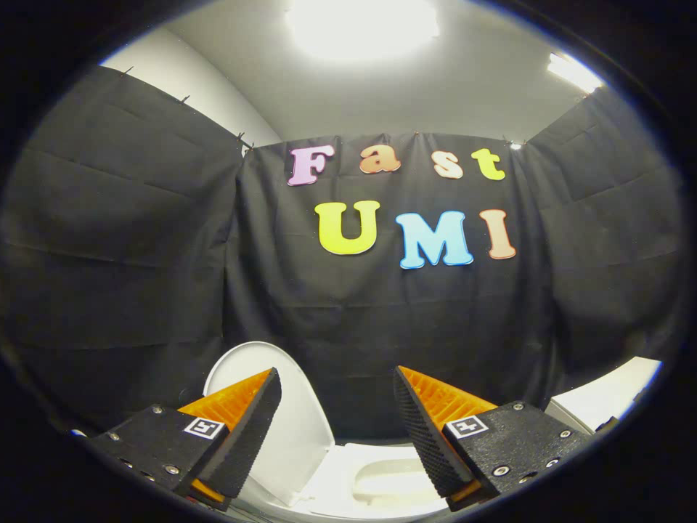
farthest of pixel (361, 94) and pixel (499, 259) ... pixel (361, 94)
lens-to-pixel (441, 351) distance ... 100cm
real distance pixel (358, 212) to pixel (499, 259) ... 78cm
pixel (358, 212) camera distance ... 115cm
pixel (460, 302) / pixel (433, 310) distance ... 15cm
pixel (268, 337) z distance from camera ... 106cm
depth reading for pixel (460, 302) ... 103cm
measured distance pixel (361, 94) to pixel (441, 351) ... 232cm
